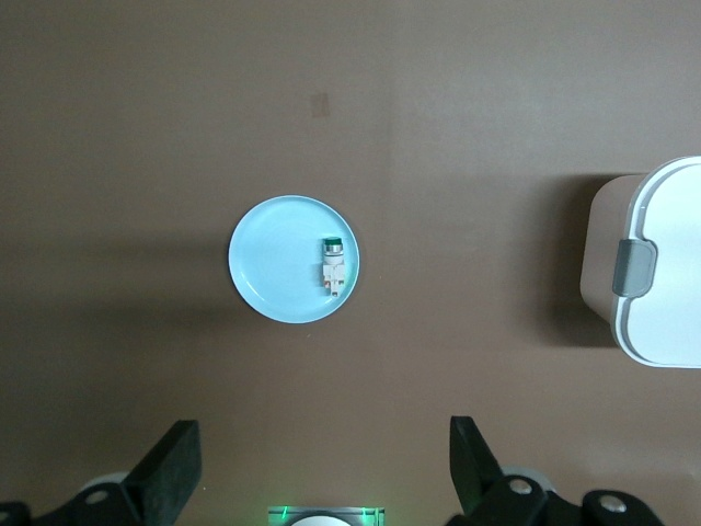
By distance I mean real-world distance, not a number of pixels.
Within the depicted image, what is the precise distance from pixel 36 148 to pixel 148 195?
0.16 meters

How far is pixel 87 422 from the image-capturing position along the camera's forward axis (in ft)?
2.23

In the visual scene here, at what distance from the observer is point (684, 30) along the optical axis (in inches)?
21.44

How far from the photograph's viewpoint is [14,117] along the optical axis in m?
0.57

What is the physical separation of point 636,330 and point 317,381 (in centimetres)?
43.3

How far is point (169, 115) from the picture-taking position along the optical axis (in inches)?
22.49

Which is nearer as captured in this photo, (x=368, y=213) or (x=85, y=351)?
(x=368, y=213)

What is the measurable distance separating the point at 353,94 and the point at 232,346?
40.5 cm

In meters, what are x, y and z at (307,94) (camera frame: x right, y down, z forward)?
(-0.063, -0.230, 0.565)

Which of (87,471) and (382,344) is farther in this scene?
(87,471)

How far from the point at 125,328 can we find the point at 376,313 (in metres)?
0.38

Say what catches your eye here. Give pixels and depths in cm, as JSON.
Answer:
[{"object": "box", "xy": [668, 318], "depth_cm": 47.1}]

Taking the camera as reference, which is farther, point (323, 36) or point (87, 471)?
point (87, 471)

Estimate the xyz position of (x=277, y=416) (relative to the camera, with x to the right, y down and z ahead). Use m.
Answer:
(-0.122, 0.238, 0.673)

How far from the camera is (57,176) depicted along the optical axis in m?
0.59

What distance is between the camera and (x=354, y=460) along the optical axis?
0.69m

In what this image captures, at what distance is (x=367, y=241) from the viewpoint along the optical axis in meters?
0.61

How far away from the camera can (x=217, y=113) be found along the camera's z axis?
57.0cm
